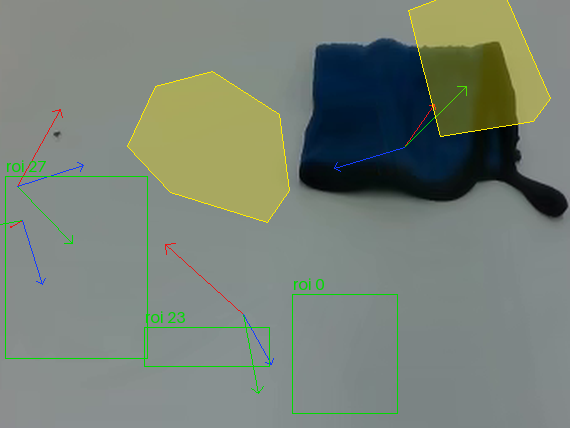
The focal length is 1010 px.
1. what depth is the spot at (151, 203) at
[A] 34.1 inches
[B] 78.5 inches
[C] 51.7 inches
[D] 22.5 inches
[D] 22.5 inches
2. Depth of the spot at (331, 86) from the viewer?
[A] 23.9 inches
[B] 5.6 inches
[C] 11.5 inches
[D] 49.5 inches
[A] 23.9 inches
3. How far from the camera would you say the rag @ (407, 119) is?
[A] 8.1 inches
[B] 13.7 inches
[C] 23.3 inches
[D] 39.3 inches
[C] 23.3 inches
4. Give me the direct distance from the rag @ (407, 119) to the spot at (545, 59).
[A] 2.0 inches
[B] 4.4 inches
[B] 4.4 inches
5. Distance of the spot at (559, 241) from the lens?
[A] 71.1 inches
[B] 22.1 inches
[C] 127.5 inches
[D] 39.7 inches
[B] 22.1 inches
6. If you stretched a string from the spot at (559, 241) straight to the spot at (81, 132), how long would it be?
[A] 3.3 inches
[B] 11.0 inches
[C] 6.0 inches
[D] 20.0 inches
[B] 11.0 inches
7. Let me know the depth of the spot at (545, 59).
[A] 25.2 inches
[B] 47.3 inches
[A] 25.2 inches
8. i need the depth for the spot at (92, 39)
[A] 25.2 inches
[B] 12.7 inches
[A] 25.2 inches
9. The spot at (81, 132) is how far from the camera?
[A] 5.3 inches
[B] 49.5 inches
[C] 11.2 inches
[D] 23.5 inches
[D] 23.5 inches
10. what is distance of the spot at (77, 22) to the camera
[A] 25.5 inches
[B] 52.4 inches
[A] 25.5 inches
